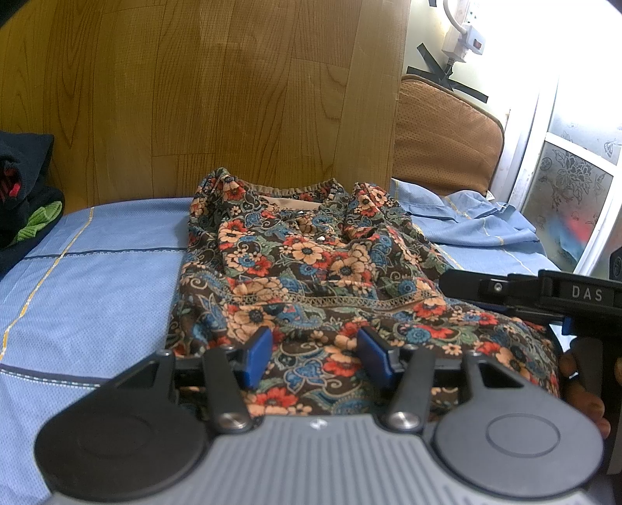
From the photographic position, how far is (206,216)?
31.5 centimetres

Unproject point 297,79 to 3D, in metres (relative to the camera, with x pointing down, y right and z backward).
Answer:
(-0.257, -0.024, -0.354)

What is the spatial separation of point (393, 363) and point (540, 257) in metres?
0.56

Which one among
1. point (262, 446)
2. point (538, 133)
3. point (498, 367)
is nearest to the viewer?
point (262, 446)

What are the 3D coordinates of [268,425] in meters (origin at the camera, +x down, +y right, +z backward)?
(0.039, -0.011, -0.060)

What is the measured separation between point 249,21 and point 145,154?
0.23 m

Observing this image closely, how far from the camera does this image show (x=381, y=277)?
232 mm

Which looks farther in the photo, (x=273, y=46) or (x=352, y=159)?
(x=352, y=159)

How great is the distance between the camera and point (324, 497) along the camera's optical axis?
0.04 m

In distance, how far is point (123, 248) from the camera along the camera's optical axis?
260 mm

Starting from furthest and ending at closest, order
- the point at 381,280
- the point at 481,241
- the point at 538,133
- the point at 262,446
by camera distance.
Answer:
the point at 538,133
the point at 481,241
the point at 381,280
the point at 262,446

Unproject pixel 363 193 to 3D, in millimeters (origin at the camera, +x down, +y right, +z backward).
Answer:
(-94, 68, -394)

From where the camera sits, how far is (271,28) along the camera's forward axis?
0.30 meters

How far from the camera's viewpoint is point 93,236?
0.876 ft

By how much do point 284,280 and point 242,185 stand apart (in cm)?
15.6

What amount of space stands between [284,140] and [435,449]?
422 millimetres

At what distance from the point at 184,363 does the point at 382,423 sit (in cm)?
6.5

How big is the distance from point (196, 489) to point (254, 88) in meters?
0.42

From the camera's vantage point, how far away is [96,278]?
21.2cm

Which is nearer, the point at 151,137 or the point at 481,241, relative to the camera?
the point at 151,137

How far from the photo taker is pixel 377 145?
1.470 ft

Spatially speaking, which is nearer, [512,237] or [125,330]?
[125,330]

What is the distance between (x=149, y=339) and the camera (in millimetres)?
177
